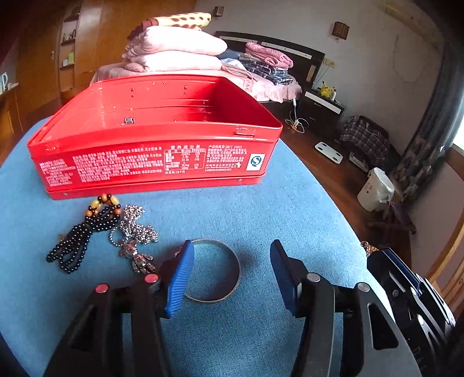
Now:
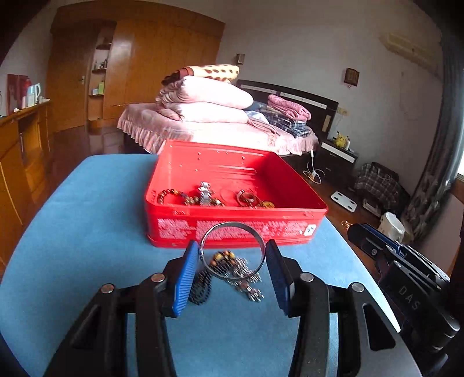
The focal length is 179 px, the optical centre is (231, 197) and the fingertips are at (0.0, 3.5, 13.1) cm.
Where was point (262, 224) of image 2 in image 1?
[162, 150]
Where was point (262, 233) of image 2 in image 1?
[166, 166]
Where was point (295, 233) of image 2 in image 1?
[229, 167]
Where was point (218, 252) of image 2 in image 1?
[98, 197]
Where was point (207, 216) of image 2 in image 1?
[81, 147]
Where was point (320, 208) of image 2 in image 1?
[268, 126]
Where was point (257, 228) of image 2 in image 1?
[155, 156]
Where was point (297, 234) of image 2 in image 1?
[233, 167]
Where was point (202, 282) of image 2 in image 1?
[75, 242]
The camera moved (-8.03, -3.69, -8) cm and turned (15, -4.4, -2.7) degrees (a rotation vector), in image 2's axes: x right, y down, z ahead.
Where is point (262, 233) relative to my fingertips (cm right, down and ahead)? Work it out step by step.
Match in image 1: (166, 166)
Lens distortion: small
Without the rotation = (166, 166) rotated by (-15, 4.4, 2.7) degrees = (182, 211)
Shift in x = 182 - 262 = -80 px
Pixels from centre = 182 - 231 = -49 px
Depth = (focal length · move right - pixels from centre · move ahead) / shift = (179 · (-8.03) - (-49) · (-8)) / (-80) = (-1437.37 - 392) / (-80) = -1829.37 / (-80) = 22.9 cm
Right of the camera = (x - centre x) · depth / focal length = (262 - 231) · 22.9 / 179 = 4.0 cm
Down from the camera = (y - centre y) · depth / focal length = (233 - 197) · 22.9 / 179 = 4.6 cm
Offset = (right, down, depth) - fingertips = (4.0, 4.6, 22.9) - (0.0, 3.5, 13.1) = (4.0, 1.1, 9.8) cm
Would closing now pinch that exact spot? no
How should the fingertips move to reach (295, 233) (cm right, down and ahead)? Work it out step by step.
Match in image 1: (229, 167)
Lens distortion: too large to triangulate
Depth by eye ≈ 24.1 cm
Right of the camera ≈ 9.2 cm
Down from the camera ≈ 5.2 cm
Offset = (right, down, depth) - fingertips = (9.2, 5.2, 24.1) - (0.0, 3.5, 13.1) = (9.2, 1.7, 11.0) cm
Would closing now pinch that exact spot? no
